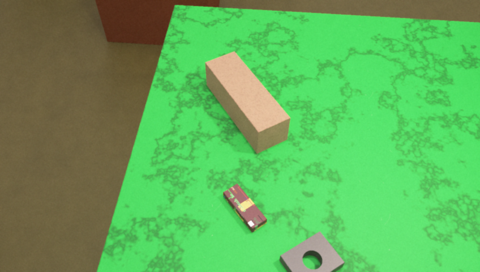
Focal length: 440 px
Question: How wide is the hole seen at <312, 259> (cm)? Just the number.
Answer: 3

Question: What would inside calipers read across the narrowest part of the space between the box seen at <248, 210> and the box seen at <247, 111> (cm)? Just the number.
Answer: 7

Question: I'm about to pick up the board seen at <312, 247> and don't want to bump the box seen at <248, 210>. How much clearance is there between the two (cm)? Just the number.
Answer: 6

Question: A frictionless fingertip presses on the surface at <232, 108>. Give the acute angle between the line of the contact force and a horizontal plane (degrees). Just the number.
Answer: 0

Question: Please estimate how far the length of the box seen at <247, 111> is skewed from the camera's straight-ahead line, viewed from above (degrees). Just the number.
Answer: 30

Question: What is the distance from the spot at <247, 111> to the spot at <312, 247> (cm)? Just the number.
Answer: 24

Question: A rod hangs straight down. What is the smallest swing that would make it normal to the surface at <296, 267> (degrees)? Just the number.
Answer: 0

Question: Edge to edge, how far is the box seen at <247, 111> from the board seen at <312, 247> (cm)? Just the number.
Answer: 17

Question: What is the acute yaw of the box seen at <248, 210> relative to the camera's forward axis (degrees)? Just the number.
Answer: 36

